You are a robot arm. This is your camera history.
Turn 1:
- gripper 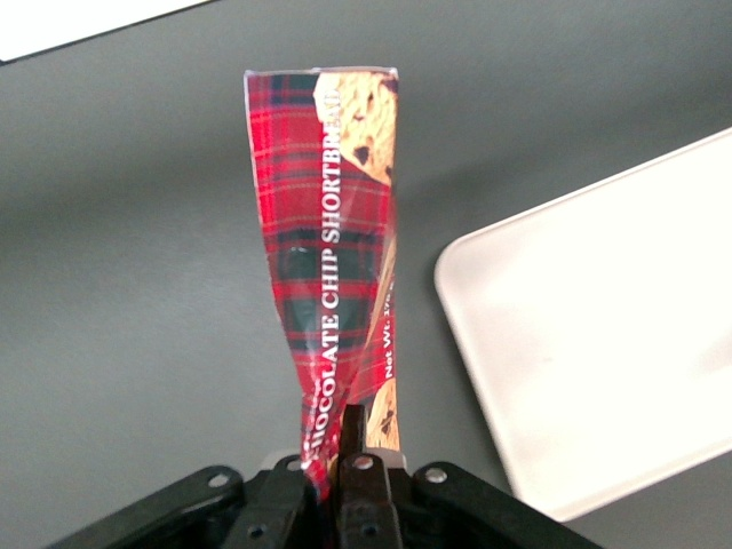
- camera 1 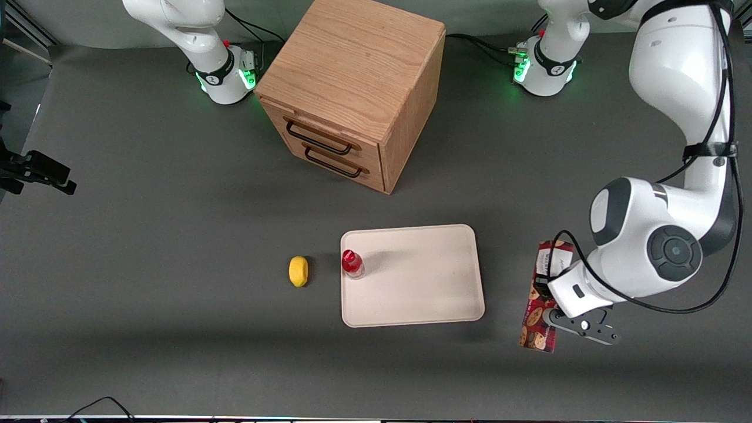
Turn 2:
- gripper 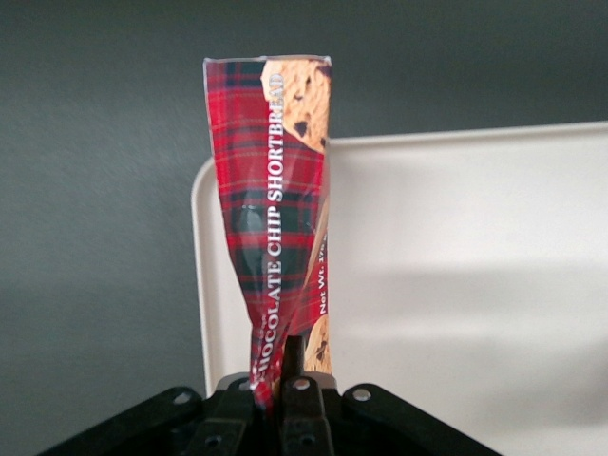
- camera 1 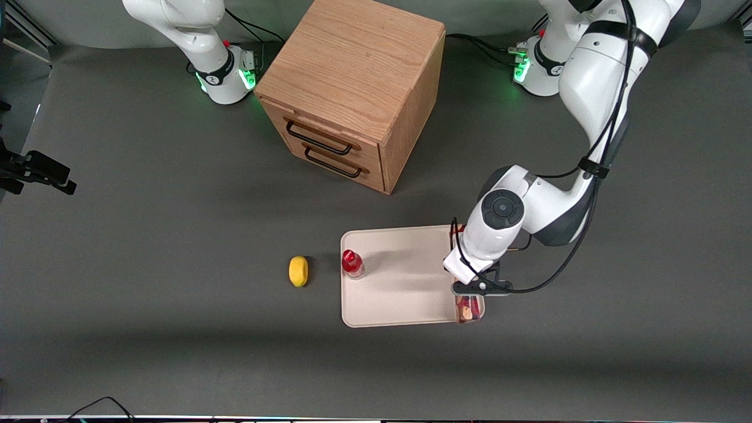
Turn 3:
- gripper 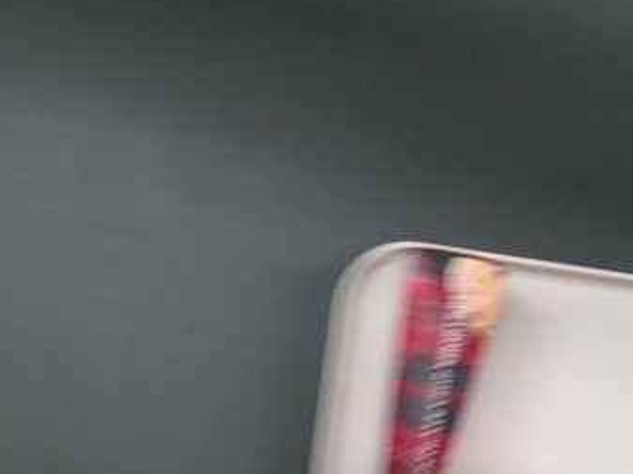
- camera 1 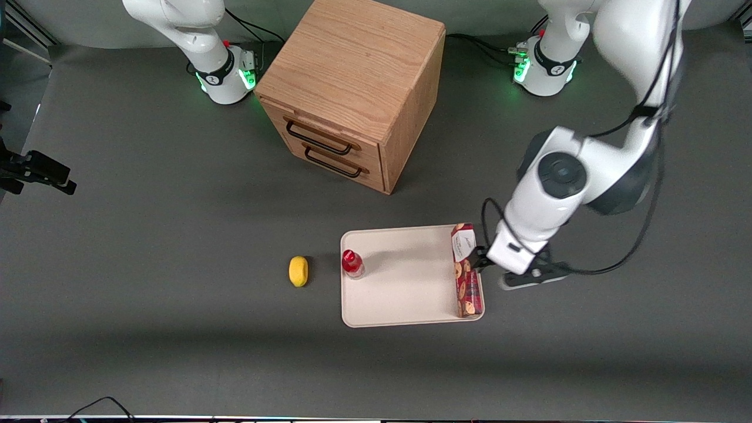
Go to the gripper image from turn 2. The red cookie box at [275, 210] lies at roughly 4.1 inches from the camera.
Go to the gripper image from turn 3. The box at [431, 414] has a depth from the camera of 12.5 inches.
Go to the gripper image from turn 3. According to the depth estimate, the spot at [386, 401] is 14.4 inches from the camera.
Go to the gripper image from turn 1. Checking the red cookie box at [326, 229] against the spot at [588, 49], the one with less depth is the red cookie box at [326, 229].
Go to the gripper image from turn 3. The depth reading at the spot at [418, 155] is 15.1 inches.
